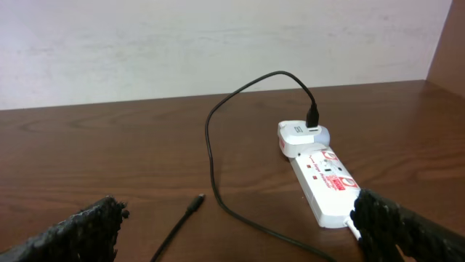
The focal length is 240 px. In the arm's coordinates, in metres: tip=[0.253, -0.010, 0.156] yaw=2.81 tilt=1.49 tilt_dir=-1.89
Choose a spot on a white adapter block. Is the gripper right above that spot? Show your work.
White adapter block: at (297, 137)
Going straight down, the gripper lands: below the picture
Gap right in the picture ≈ 0.088 m
Gap up in the picture ≈ 0.224 m
Picture right, in the arm's axes = (cos(yaw), sin(yaw)) = (cos(2.81), sin(2.81)) = (-0.946, 0.326)
Picture up, in the arm's axes = (-sin(yaw), cos(yaw)) = (-0.326, -0.946)
Move = gap right * picture right + gap up * picture up = 0.088 * (-0.946, 0.326) + 0.224 * (-0.326, -0.946) = (-0.156, -0.183) m
Goal = tip + move = (0.253, -0.010) + (-0.156, -0.183) = (0.097, -0.193) m
Length of the move = sqrt((-0.156)^2 + (-0.183)^2) = 0.240 m
Lined up (within 0.02 m)? 0.240 >= 0.02, so no
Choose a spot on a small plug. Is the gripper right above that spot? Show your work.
Small plug: at (194, 205)
Going straight down, the gripper lands: below the picture
Gap right in the picture ≈ -0.056 m
Gap up in the picture ≈ 0.150 m
Picture right, in the arm's axes = (cos(yaw), sin(yaw)) = (cos(2.81), sin(2.81)) = (-0.946, 0.326)
Picture up, in the arm's axes = (-sin(yaw), cos(yaw)) = (-0.326, -0.946)
Move = gap right * picture right + gap up * picture up = -0.056 * (-0.946, 0.326) + 0.150 * (-0.326, -0.946) = (0.004, -0.160) m
Goal = tip + move = (0.253, -0.010) + (0.004, -0.160) = (0.257, -0.170) m
Length of the move = sqrt(0.004^2 + (-0.160)^2) = 0.160 m
Lined up (within 0.02 m)? 0.160 >= 0.02, so no
